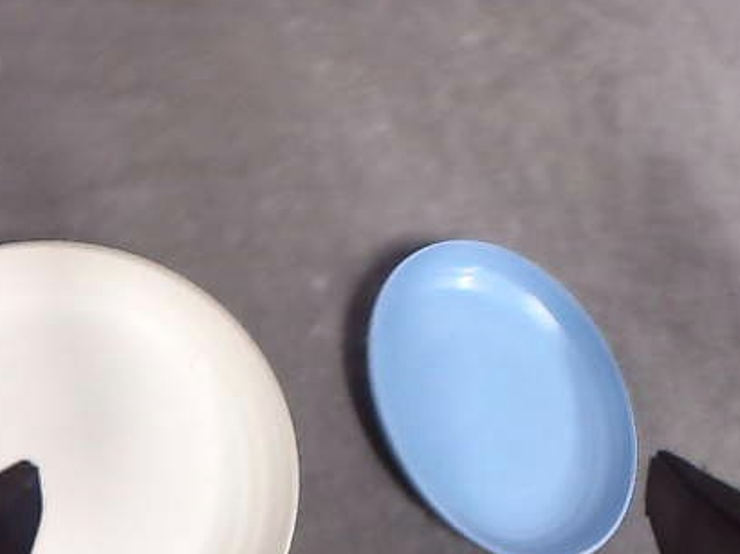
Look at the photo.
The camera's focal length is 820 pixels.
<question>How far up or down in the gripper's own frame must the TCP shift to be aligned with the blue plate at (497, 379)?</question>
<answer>6.6 inches down</answer>
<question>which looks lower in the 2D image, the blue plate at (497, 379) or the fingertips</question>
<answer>the fingertips</answer>
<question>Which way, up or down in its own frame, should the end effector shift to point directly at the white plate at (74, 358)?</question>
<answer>down</answer>
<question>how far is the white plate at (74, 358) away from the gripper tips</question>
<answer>approximately 11.6 inches</answer>
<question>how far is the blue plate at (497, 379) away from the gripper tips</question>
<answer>approximately 16.0 inches</answer>
